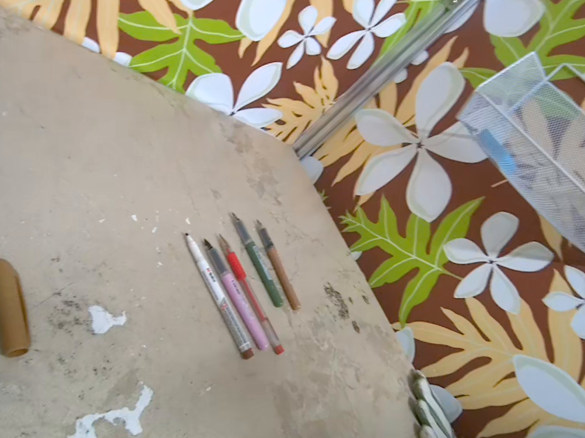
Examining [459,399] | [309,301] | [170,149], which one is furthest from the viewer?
[459,399]

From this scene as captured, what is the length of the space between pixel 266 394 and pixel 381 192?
0.545 meters

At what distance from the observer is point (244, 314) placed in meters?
0.383

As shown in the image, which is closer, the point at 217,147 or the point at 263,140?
the point at 217,147

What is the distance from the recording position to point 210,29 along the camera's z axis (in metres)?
0.569

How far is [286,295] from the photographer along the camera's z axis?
18.94 inches

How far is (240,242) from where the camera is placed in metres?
0.467

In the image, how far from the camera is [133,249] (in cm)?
32.2

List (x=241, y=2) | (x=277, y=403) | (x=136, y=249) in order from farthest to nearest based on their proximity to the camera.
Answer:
(x=241, y=2) > (x=277, y=403) > (x=136, y=249)

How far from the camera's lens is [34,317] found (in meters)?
0.220

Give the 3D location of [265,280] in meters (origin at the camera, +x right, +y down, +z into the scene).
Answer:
(-0.034, 0.068, 0.454)

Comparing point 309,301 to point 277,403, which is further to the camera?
point 309,301

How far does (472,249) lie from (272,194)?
357 millimetres

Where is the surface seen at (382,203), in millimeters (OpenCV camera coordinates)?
(167, -24, 819)

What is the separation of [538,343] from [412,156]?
35.5 centimetres

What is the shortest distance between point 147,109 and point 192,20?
0.147 metres

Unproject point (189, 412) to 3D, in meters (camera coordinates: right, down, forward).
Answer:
(-0.077, 0.136, 0.273)

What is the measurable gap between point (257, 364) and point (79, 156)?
0.245 m

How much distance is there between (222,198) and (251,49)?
264mm

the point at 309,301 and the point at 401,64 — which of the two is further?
the point at 401,64

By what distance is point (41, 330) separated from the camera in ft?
0.718

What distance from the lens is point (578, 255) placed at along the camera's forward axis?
65.1cm

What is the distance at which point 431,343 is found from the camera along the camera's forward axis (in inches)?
29.01
